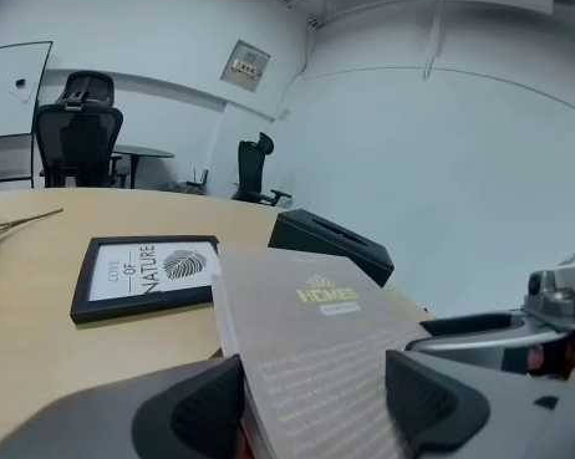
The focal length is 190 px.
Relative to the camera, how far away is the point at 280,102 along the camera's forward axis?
7.833ft

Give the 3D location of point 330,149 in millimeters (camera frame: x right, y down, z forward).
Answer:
(394, -781, 1752)

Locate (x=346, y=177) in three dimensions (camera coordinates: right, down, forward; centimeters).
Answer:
(50.3, -46.9, 158.4)

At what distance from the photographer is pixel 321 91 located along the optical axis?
1913mm

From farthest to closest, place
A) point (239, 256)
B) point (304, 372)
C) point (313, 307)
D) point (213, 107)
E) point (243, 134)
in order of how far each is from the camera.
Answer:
point (243, 134), point (213, 107), point (239, 256), point (313, 307), point (304, 372)

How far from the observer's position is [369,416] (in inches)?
2.10

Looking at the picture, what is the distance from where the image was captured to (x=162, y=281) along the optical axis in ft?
0.663

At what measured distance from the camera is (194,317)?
182 mm

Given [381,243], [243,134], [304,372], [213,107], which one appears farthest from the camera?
[243,134]

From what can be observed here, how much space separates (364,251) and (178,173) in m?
2.565

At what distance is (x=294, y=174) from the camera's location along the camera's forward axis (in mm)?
2146

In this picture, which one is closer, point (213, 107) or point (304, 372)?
point (304, 372)

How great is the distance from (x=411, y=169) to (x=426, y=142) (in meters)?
0.227

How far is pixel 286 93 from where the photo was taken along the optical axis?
2.344 m

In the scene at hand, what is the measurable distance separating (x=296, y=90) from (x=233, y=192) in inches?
63.35

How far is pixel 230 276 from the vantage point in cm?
11.6

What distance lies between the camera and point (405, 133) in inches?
46.80

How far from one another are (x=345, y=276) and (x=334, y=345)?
0.064m

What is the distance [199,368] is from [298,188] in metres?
2.081

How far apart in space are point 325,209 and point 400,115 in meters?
1.024

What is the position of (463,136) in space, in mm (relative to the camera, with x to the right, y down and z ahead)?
(1085, -666, 859)

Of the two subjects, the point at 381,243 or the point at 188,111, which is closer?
the point at 381,243

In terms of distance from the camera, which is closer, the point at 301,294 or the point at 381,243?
the point at 301,294
